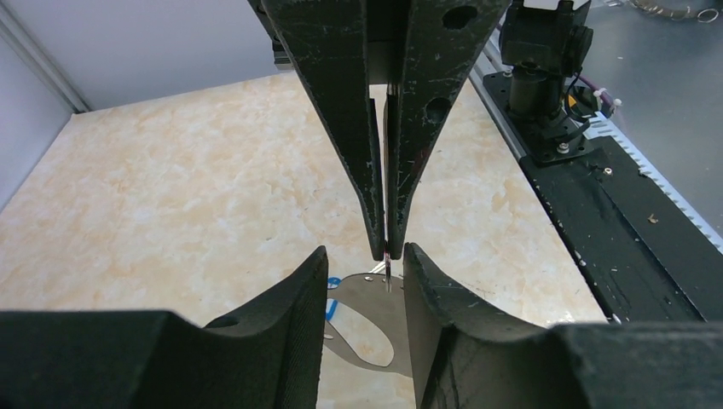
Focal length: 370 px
Input: Camera distance of the spot at (x=616, y=135)?
A. 131 millimetres
B. 442 millimetres
C. 241 millimetres
Output: B
Input: depth of the spot at (x=517, y=309)
A. 326 millimetres
B. 645 millimetres
Output: A
Input: What depth would a depth sensor at the camera report for the spot at (x=423, y=185)?
A. 440 millimetres
B. 658 millimetres
C. 294 millimetres
Output: A
Input: Work out how far the spot at (x=575, y=314) is from the camera's viewpoint.
A. 187 millimetres
B. 316 millimetres
Output: B
Input: What's the range from the camera to the spot at (x=59, y=117)?
A. 681 millimetres
B. 980 millimetres
Output: A
Input: the spot at (x=240, y=46) or the spot at (x=101, y=208) nearer to camera
A. the spot at (x=101, y=208)
B. the spot at (x=240, y=46)
Output: A
